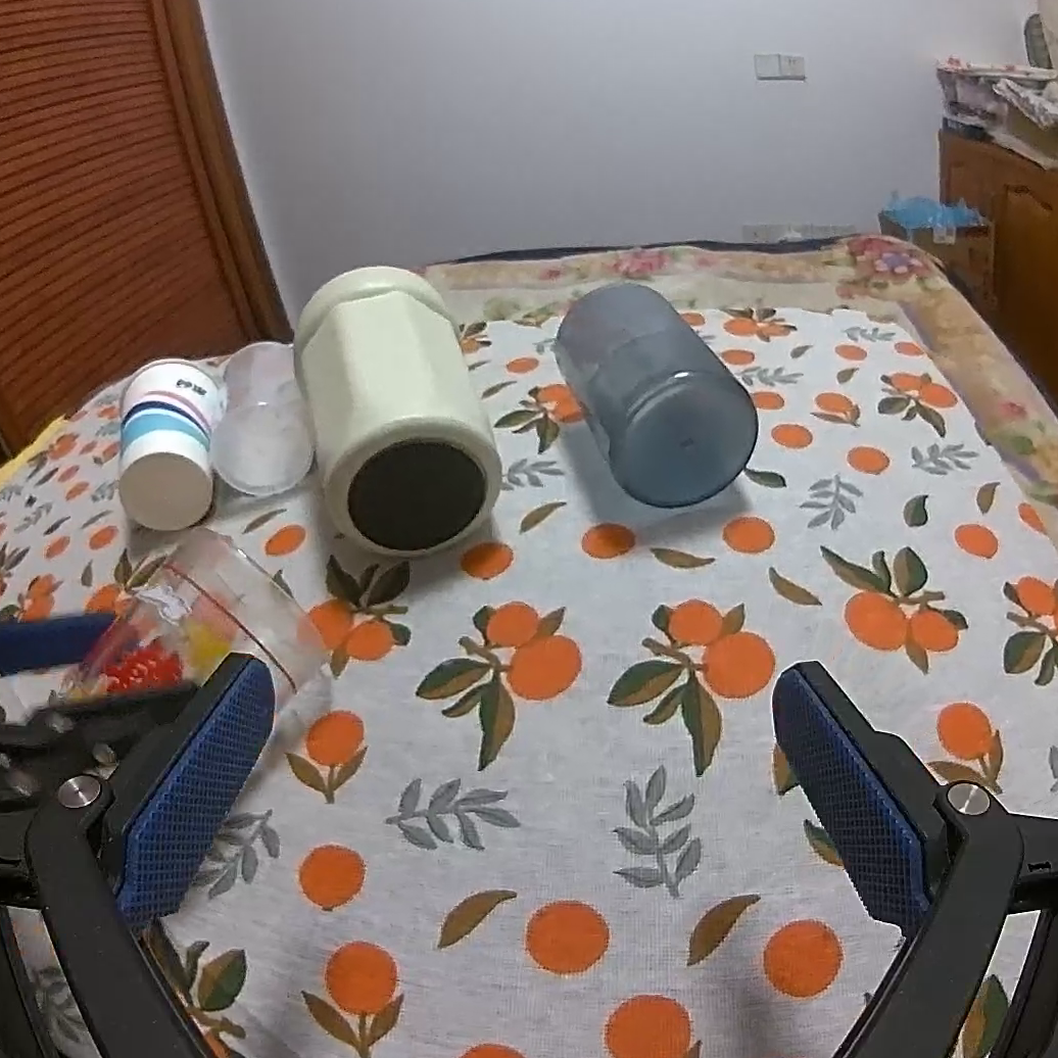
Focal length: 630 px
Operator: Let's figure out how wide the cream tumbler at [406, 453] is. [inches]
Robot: 2.6 inches
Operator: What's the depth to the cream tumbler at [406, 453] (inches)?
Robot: 8.7 inches
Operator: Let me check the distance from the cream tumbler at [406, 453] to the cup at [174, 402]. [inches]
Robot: 6.7 inches
